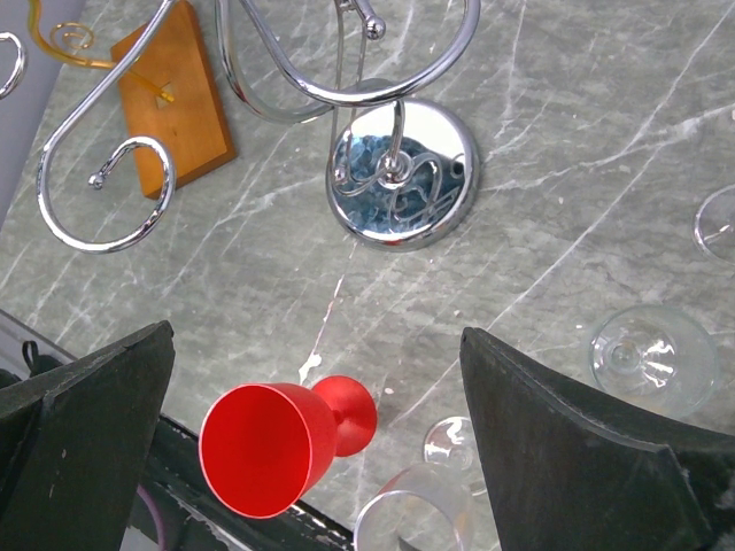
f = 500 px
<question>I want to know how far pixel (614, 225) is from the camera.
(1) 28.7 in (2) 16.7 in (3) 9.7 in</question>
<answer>2</answer>
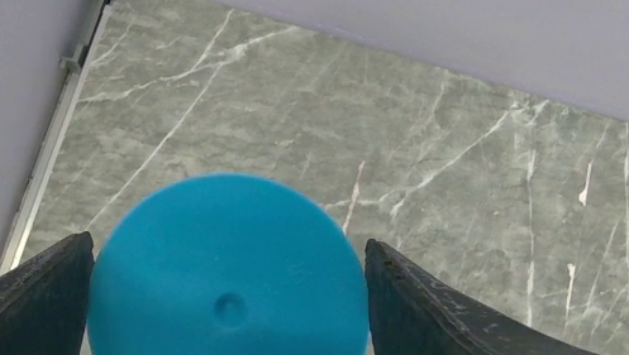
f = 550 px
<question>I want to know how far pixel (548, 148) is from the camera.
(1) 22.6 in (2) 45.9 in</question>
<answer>1</answer>
